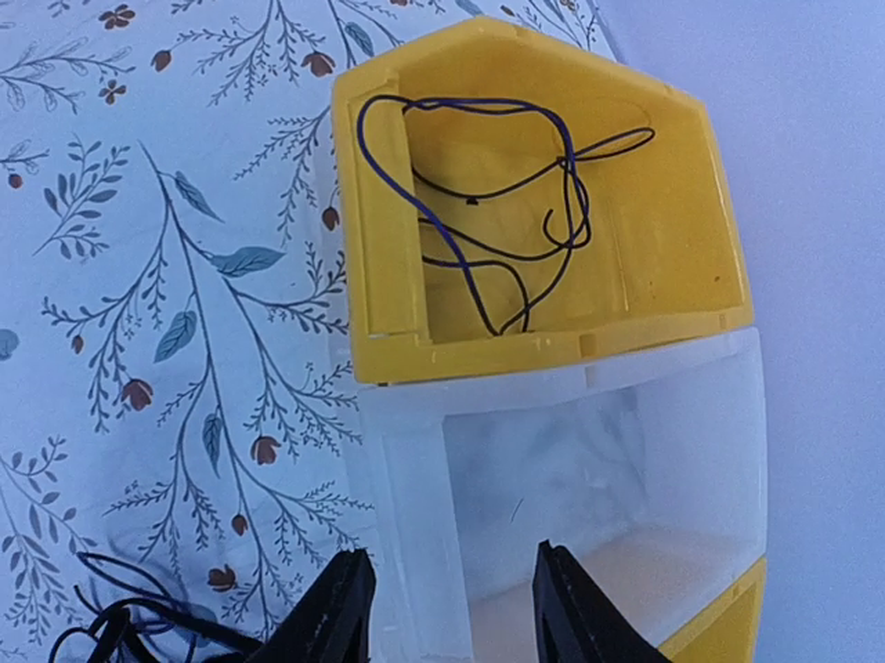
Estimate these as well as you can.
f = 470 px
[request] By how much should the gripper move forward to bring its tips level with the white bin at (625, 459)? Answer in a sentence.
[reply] In the gripper's forward direction, the gap from the tips to the white bin measures 0.129 m.
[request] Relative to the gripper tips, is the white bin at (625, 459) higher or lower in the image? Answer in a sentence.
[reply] In the image, the white bin at (625, 459) appears higher than the gripper tips.
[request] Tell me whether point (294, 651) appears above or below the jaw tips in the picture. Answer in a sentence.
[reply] Point (294, 651) appears below the jaw tips in the picture.
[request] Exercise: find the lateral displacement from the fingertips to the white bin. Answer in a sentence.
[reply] To line the gripper up with the white bin, it needs to move 0.101 m to the right.
